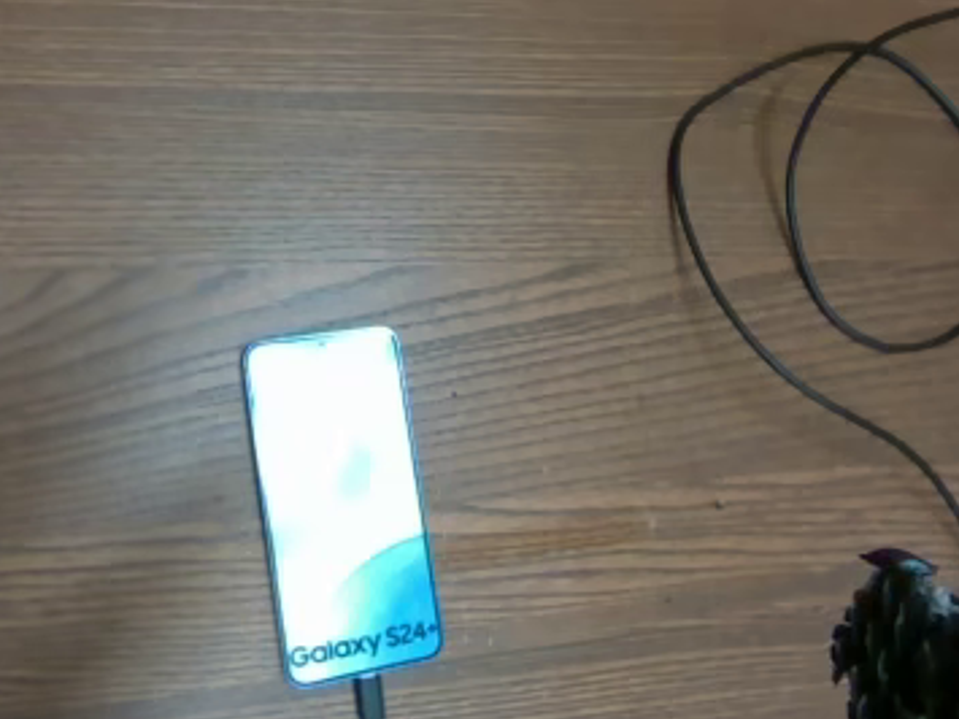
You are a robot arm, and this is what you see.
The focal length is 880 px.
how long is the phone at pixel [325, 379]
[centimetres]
15.8 centimetres
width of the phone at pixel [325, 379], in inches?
2.9 inches
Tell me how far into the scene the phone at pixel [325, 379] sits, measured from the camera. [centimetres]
41.7 centimetres
